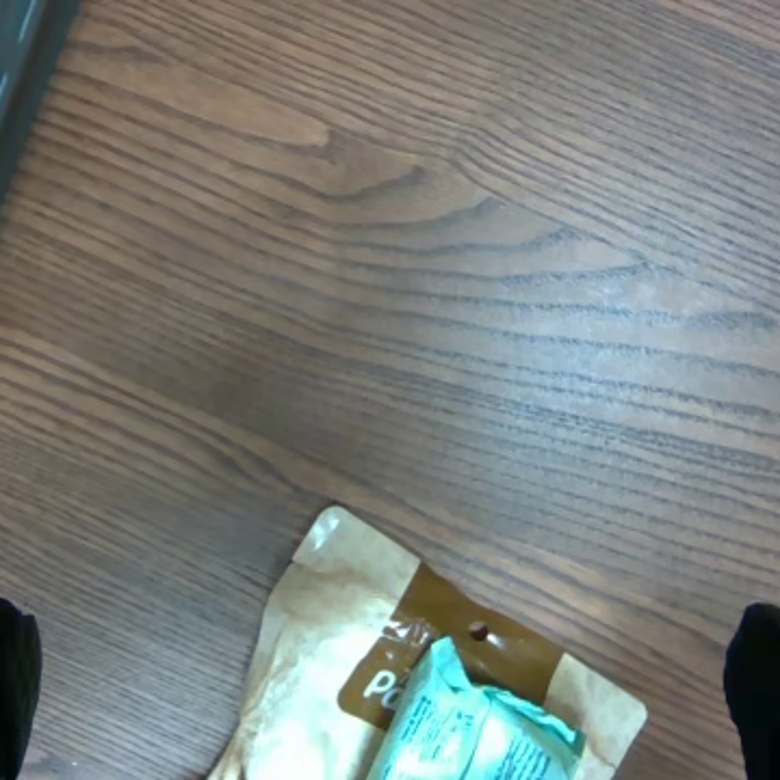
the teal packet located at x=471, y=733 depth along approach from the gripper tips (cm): 9.9
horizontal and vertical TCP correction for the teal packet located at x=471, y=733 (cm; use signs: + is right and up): +3.7, -14.6
